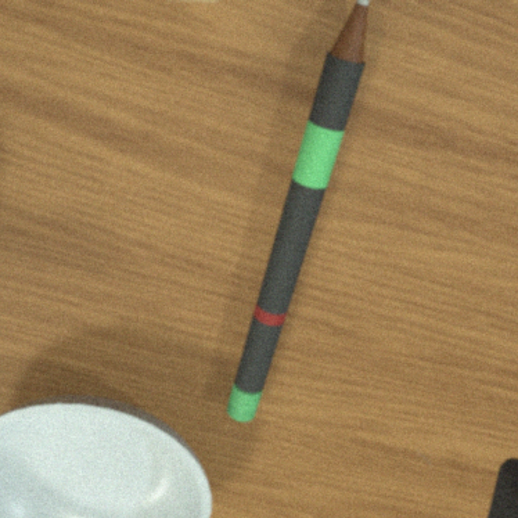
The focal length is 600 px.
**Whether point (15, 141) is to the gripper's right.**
No

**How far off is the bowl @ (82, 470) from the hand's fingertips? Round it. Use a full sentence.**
Distance from the claw tips to the bowl @ (82, 470) is estimated at 0.12m.

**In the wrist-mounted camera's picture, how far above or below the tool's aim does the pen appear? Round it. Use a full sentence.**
In the wrist camera image, the vertical offset of the pen from the gripper's pointing line is 0.03m up.

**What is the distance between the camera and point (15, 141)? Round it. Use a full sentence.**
The estimated depth of point (15, 141) from the camera is 0.16m.

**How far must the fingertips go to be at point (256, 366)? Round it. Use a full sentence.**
Point (256, 366) lies roughly 0.07m from the fingertips.

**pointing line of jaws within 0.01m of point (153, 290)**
No

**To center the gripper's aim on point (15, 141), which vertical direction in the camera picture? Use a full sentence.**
To point right at point (15, 141), the image-frame shift for the gripper is up.

